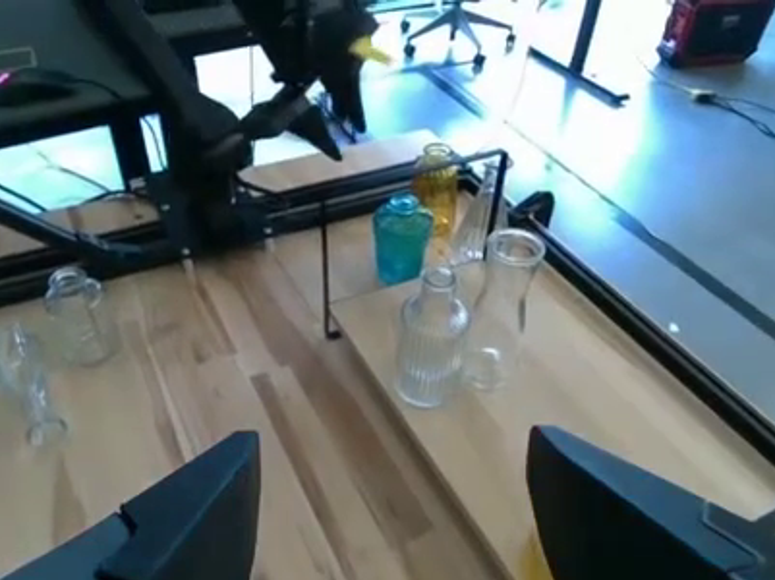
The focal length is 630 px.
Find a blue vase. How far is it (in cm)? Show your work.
Pixel: (404, 219)
Endpoints: (373, 238), (428, 238)
Size in pixels = 428 - 373 = 55 px
True size ~ 6.1 cm
Depth = focal length * true size / size in pixels = 630 * 6.1 / 55 = 69.9 cm
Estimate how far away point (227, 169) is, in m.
0.725
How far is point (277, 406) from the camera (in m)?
0.624
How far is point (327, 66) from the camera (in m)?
0.577
